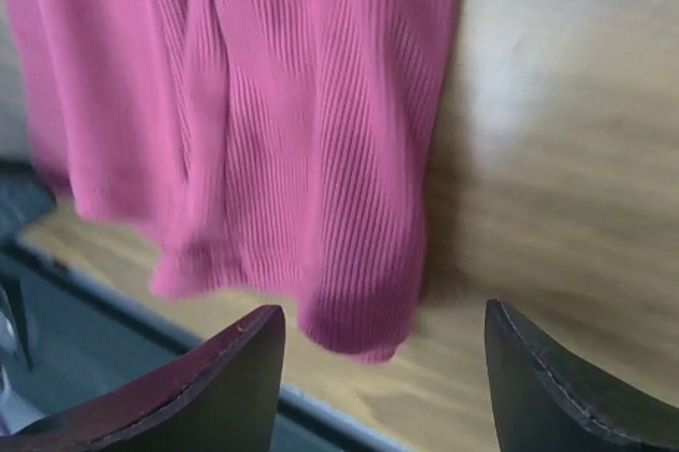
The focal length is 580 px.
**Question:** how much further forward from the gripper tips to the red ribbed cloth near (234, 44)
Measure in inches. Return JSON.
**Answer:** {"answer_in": 2.5}

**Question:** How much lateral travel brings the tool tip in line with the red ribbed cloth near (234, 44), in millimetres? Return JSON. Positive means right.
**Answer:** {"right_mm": -41}

